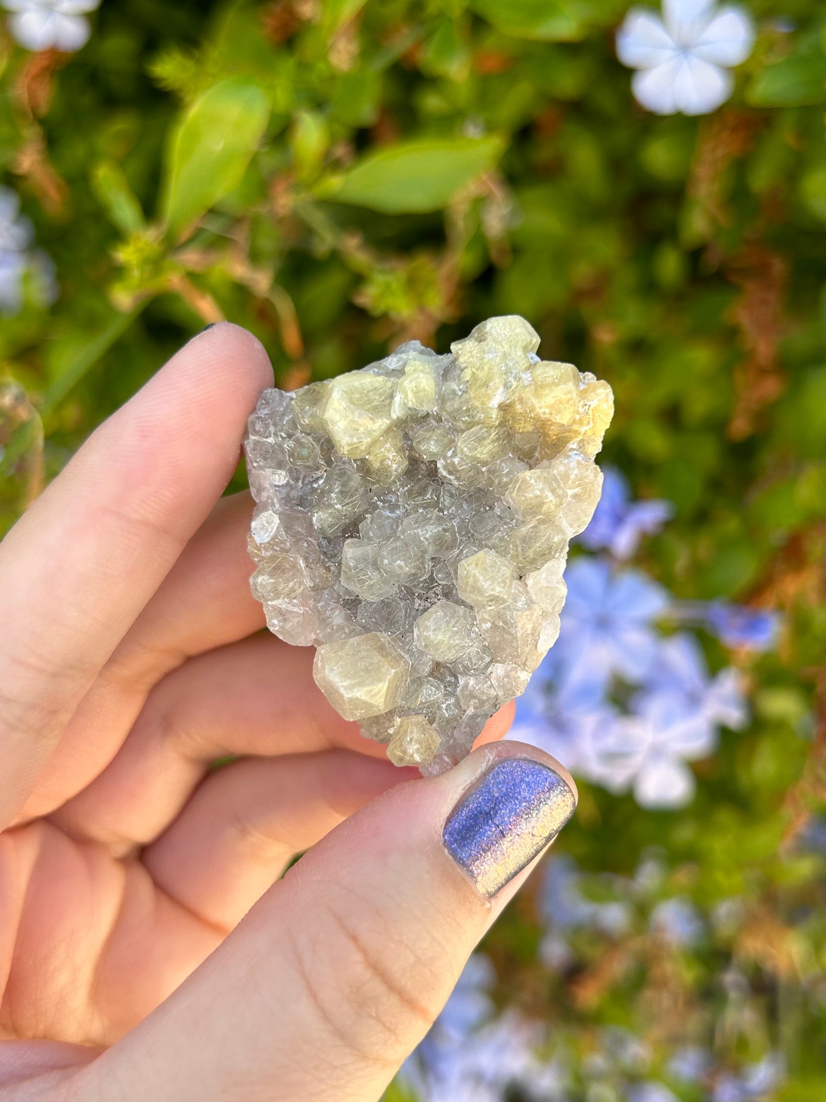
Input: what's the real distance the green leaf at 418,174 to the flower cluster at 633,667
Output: 0.094 m
